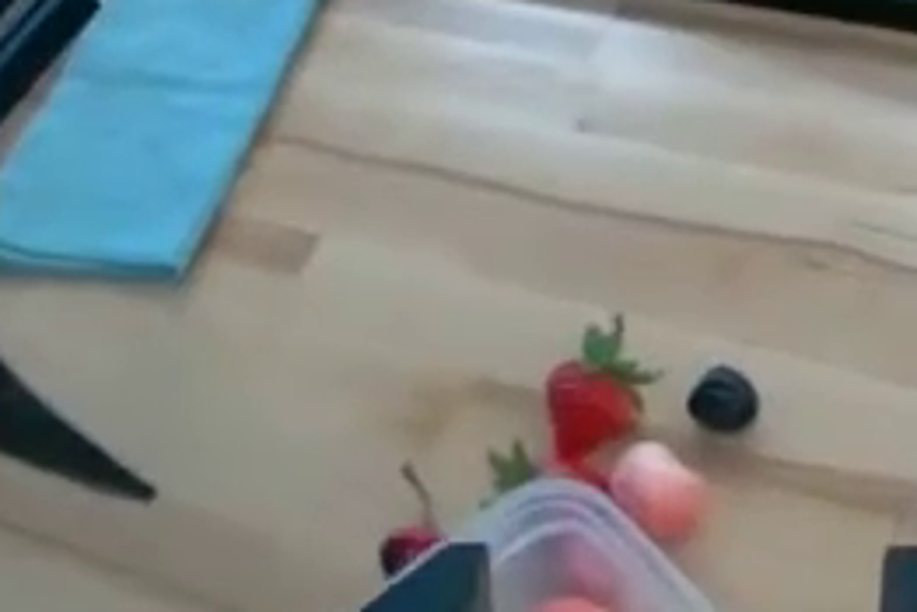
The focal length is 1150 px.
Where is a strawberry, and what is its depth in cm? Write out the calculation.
Position in the image: (593, 386)
Edges: (574, 361), (620, 435)
Span in the image = √((620 - 574)² + (435 - 361)²) = 87 px
Actual span ≈ 3.2 cm
Depth = focal length × actual span / span in the image = 1150 × 3.2 / 87 = 42.3 cm
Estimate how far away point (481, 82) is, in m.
0.542
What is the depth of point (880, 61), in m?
0.517
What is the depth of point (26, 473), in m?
0.458
